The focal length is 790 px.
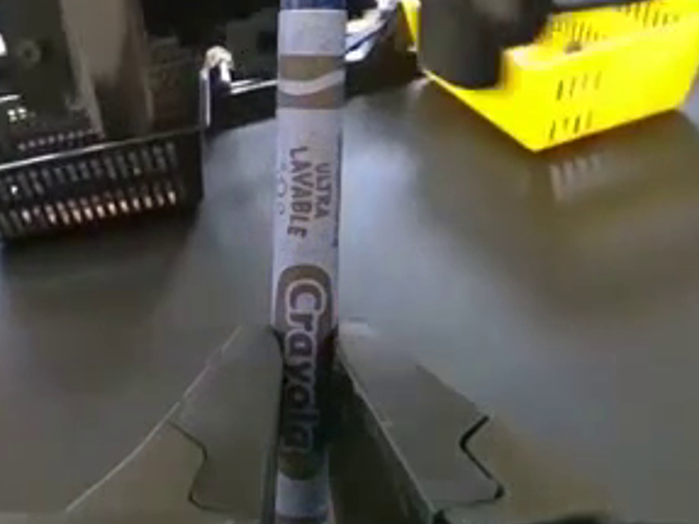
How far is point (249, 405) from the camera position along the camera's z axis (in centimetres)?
7.8

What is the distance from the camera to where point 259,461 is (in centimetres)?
6.8

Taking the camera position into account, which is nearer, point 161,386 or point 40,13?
point 40,13

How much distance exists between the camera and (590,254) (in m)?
0.358

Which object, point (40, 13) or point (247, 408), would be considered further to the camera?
point (40, 13)

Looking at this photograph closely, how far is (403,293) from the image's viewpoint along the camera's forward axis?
349 mm

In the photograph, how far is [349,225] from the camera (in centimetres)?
40.0

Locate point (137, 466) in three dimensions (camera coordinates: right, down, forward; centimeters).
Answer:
(-1.8, 1.7, 6.5)

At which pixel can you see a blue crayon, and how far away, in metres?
[305,242], 0.095 metres

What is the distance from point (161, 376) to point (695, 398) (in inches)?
7.49

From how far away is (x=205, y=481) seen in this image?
64mm

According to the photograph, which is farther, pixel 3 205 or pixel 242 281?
pixel 3 205

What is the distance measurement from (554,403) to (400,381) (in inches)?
8.46

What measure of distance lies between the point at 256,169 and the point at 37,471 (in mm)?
235

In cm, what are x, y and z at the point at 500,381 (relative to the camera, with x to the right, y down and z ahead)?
(5.2, 4.2, 30.0)

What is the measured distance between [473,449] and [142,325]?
297mm

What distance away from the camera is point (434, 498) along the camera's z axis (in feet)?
0.206

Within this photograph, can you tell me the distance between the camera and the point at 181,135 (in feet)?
1.316
